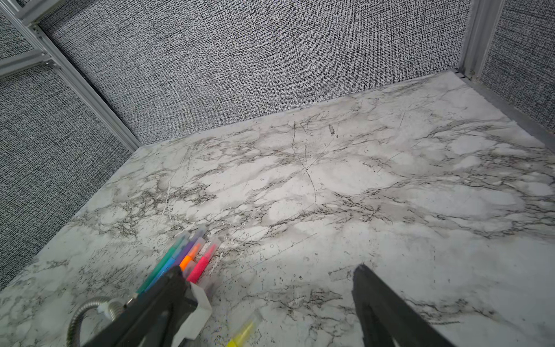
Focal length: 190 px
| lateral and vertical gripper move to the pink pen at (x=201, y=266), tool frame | left: 11.8 centimetres and down: 19.3 centimetres |
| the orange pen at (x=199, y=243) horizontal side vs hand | left |
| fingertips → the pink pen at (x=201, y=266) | 27.6 centimetres |
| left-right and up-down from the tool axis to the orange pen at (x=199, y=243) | left: 13.4 centimetres and down: 18.9 centimetres |
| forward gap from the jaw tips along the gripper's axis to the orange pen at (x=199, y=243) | 20.1 centimetres |
